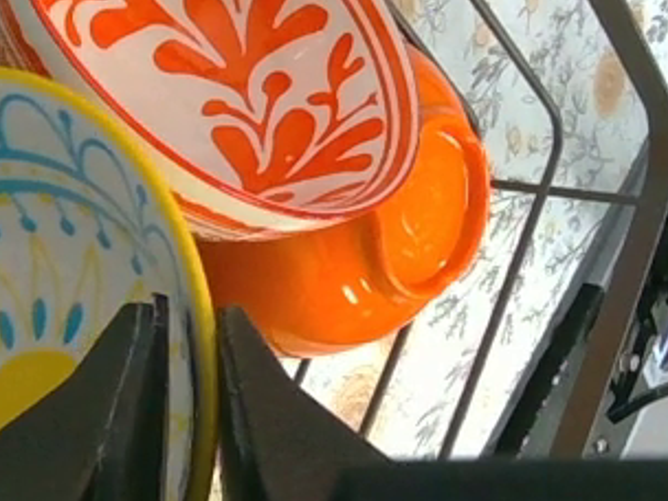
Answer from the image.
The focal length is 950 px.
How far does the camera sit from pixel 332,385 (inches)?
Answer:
I'd say 15.6 inches.
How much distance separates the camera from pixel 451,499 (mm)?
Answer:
Estimated at 35 millimetres.
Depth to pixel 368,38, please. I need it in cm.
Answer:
Its depth is about 25.3 centimetres.
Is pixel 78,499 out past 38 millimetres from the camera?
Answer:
Yep
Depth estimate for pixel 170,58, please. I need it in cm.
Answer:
Roughly 25.2 centimetres from the viewpoint.
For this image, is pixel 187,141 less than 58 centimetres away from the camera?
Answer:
Yep
